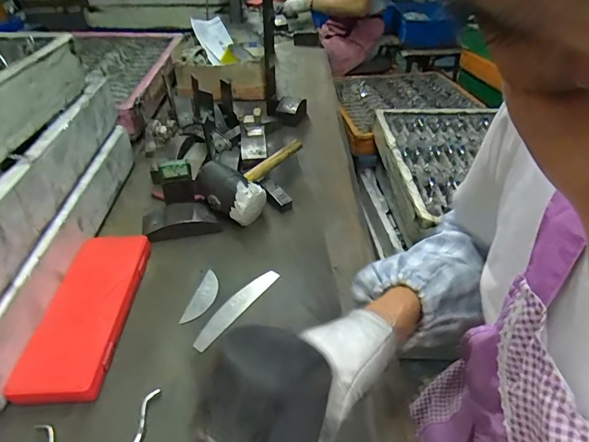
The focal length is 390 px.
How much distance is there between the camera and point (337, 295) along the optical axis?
57.8 centimetres

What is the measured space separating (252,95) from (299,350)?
97.0 cm

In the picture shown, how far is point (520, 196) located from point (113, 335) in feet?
1.536

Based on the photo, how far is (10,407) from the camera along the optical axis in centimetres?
43.9

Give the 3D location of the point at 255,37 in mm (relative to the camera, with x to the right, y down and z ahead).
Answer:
(-135, -629, 1352)

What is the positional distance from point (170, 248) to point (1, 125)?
0.912ft

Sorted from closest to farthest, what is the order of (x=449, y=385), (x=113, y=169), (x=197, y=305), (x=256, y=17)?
1. (x=449, y=385)
2. (x=197, y=305)
3. (x=113, y=169)
4. (x=256, y=17)

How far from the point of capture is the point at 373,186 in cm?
139.5

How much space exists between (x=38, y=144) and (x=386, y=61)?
2550mm

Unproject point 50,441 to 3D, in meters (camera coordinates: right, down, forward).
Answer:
(-0.252, 0.228, 0.407)

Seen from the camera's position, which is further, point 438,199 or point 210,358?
point 438,199

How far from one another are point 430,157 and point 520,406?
0.907 m

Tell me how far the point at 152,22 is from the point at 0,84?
1117mm

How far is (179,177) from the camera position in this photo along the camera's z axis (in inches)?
25.31

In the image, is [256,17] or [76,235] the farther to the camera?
[256,17]

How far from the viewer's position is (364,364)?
27.2cm

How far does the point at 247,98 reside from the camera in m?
1.085

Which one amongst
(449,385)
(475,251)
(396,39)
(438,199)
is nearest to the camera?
(475,251)

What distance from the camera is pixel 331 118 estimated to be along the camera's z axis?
1.007 m

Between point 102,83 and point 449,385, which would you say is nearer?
point 449,385

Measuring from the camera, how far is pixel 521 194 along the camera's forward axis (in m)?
0.261

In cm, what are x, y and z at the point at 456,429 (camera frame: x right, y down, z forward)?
(17.2, 22.1, 41.7)

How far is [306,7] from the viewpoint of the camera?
1.841m
